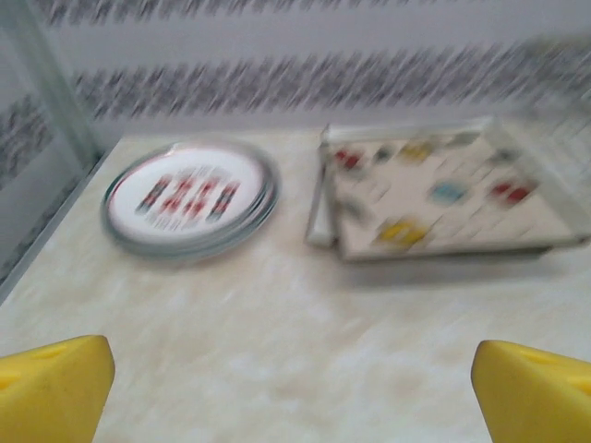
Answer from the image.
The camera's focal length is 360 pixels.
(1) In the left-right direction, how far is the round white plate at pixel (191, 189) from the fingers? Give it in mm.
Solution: left 116 mm
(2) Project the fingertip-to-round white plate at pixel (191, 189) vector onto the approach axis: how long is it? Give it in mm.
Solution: 326 mm
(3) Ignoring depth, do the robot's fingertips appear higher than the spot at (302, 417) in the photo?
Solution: yes
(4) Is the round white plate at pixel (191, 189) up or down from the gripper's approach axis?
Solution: down
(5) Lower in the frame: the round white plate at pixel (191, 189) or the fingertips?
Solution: the fingertips
